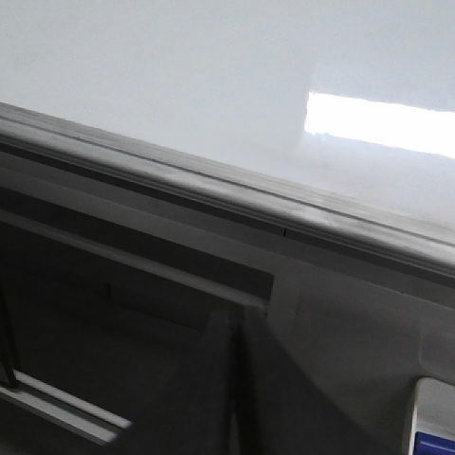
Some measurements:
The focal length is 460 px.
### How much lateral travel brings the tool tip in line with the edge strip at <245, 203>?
right 0.4 centimetres

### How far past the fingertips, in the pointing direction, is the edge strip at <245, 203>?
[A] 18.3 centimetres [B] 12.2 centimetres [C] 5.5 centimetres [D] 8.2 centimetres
[B] 12.2 centimetres

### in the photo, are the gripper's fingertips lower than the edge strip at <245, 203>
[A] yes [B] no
[A] yes

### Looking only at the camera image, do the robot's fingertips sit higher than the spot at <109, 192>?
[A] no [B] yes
[A] no

